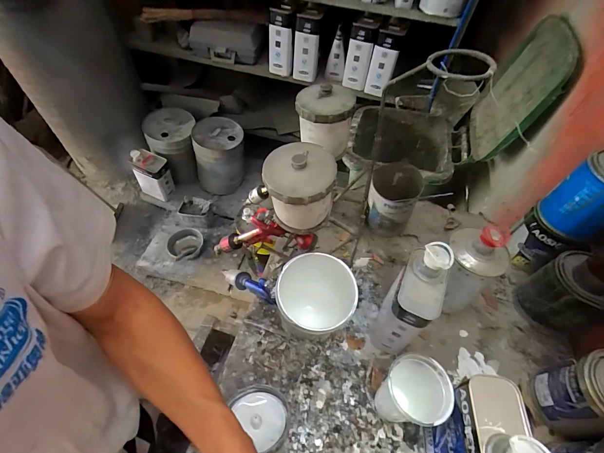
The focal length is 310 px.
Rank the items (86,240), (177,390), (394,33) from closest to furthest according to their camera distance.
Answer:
(86,240), (177,390), (394,33)

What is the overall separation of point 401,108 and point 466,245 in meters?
1.026

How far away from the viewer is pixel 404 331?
0.484 m

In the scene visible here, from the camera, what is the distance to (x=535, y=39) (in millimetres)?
949

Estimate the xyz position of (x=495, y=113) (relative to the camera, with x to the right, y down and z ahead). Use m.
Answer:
(0.632, -0.368, 1.026)

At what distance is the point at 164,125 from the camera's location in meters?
1.531

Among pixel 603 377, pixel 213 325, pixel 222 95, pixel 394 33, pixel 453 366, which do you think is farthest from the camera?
pixel 222 95

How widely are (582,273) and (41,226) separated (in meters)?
0.700

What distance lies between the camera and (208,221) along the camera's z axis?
1628 millimetres

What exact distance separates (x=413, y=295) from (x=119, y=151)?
1.489m

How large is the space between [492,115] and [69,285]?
121.6cm

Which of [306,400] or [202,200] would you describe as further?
[202,200]

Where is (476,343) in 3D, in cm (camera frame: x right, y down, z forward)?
(32.6, 21.9, 58.8)

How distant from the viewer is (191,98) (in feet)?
5.108

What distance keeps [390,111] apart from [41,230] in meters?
1.307

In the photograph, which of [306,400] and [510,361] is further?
[510,361]

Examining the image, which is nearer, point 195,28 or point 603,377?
point 603,377

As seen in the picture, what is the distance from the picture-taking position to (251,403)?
1.616ft

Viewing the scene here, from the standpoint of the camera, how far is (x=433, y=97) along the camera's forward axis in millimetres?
1318

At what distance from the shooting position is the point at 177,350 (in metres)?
0.325

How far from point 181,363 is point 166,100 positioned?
155.8 centimetres

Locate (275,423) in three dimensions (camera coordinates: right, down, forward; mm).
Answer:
(-39, 298, 476)

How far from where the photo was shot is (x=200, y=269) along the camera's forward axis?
4.907ft
